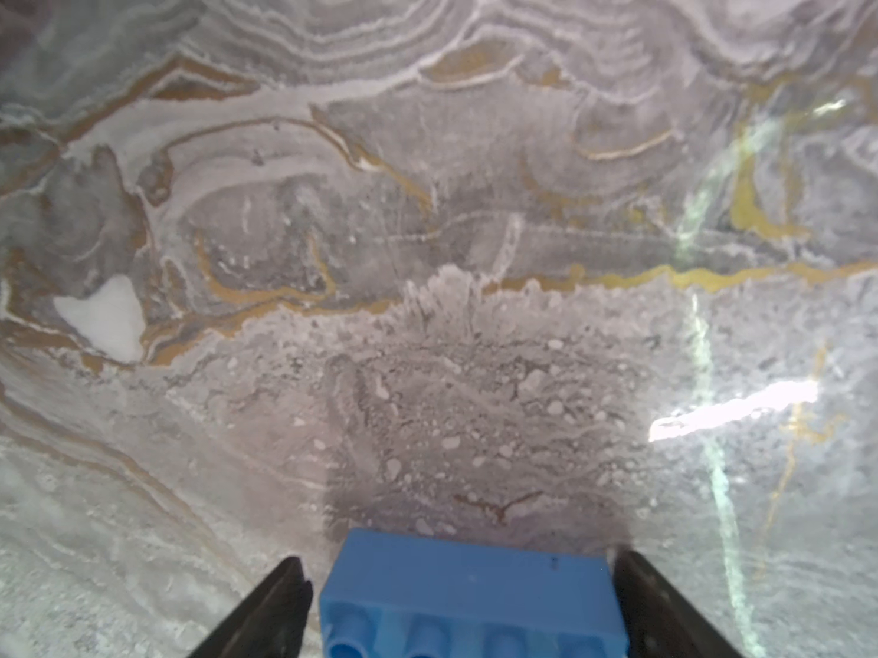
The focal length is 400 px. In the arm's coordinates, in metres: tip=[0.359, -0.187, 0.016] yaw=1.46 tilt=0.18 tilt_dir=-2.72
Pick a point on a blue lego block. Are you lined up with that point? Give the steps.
Blue lego block: at (453, 625)
Going straight down, the gripper lands at: (463, 572)
Gap right in the image ~ -0.001 m
Gap up in the image ~ 0.003 m
Image right, in the arm's axes = (cos(yaw), sin(yaw)) = (cos(1.46), sin(1.46)) = (0.111, 0.994)
Image up, in the arm's axes = (-sin(yaw), cos(yaw)) = (-0.994, 0.111)
Move = gap right * image right + gap up * image up = -0.001 * (0.111, 0.994) + 0.003 * (-0.994, 0.111) = (-0.003, -0.001) m
Goal = tip + move = (0.359, -0.187) + (-0.003, -0.001) = (0.356, -0.188) m
Distance to move = sqrt((-0.003)**2 + (-0.001)**2) = 0.003 m
Lined up (within 0.02 m)? 0.003 < 0.02, so yes
